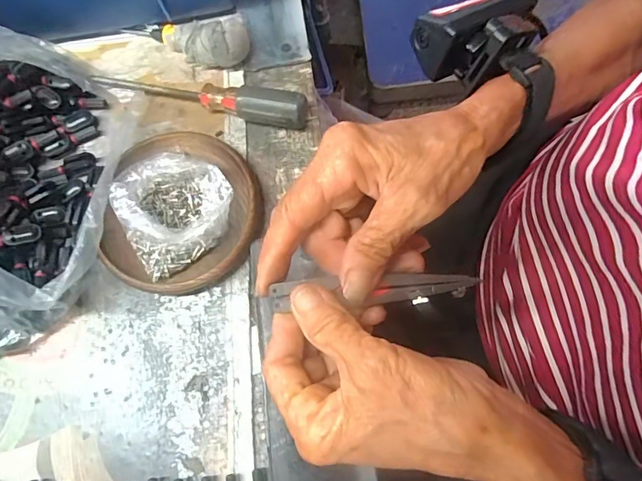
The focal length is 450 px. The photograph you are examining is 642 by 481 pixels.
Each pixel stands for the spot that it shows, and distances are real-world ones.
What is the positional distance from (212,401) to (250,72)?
0.809 ft

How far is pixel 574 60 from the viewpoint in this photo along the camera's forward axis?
0.907 feet

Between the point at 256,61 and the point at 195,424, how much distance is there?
0.883 ft

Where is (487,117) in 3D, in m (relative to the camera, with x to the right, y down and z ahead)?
(0.081, -0.060, 0.226)

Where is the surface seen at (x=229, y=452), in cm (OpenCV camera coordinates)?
(-5.7, 13.1, 26.8)

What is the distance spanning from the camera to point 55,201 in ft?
1.047

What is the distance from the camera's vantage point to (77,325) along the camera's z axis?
0.305 m

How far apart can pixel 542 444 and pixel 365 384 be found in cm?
7.0

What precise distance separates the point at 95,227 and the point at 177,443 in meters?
0.153

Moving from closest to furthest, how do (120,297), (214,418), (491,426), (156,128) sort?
(491,426) → (214,418) → (120,297) → (156,128)

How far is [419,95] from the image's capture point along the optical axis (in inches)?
39.58

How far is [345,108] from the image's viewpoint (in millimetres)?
1037

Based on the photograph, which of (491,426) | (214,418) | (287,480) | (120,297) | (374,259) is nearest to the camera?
(491,426)

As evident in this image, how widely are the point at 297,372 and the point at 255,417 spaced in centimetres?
9.4

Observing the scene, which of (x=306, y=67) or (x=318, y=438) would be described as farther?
(x=306, y=67)

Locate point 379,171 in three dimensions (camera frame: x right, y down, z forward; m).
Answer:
(0.026, -0.031, 0.207)

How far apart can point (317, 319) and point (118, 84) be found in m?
0.270

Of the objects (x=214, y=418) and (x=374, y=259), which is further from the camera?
(x=214, y=418)

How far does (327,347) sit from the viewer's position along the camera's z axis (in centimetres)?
19.2

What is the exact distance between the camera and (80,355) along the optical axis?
29.8 cm

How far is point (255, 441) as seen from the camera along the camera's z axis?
0.270 m

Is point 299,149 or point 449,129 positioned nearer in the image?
point 449,129

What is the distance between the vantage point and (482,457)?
0.528 ft
